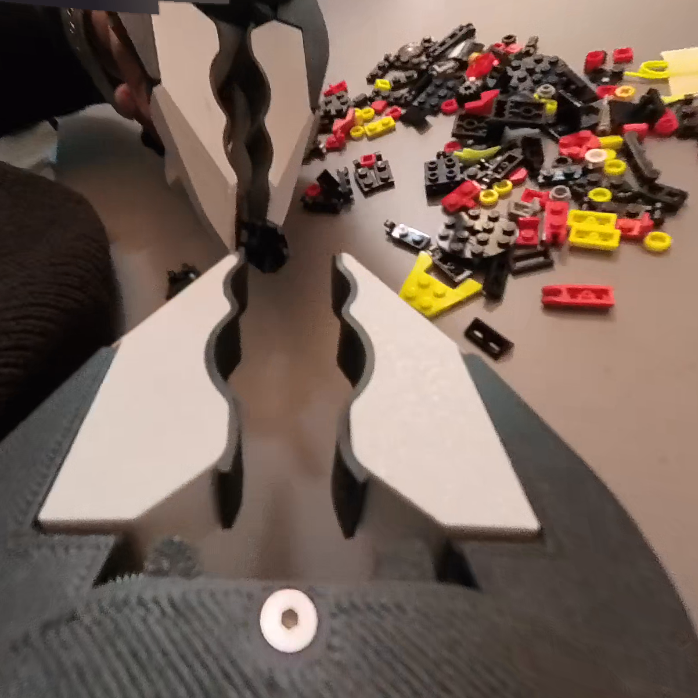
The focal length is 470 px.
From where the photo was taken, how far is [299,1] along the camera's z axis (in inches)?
7.34

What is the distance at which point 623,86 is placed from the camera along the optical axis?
232 mm

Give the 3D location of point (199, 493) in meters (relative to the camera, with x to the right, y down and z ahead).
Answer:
(-0.022, 0.020, 0.069)

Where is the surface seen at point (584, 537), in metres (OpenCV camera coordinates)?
(0.030, 0.024, 0.070)

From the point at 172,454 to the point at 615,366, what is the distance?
154 mm

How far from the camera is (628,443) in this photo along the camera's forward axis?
0.161 meters

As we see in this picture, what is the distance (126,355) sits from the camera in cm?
8.7

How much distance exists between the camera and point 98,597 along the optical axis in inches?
2.06

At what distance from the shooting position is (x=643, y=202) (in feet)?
0.650

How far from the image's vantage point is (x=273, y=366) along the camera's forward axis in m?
0.201

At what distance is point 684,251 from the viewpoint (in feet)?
0.612

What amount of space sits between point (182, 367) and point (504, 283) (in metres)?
0.144

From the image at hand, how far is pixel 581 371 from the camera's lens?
17.4cm

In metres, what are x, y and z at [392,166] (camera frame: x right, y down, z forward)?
(0.021, -0.098, 0.242)
